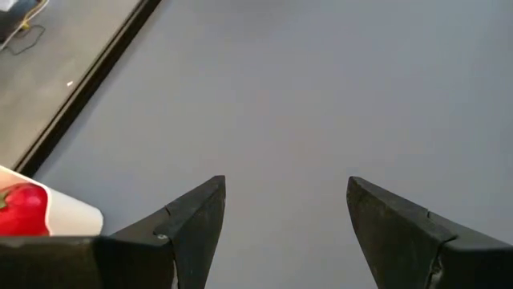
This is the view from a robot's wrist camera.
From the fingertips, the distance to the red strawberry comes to 11.4 inches.
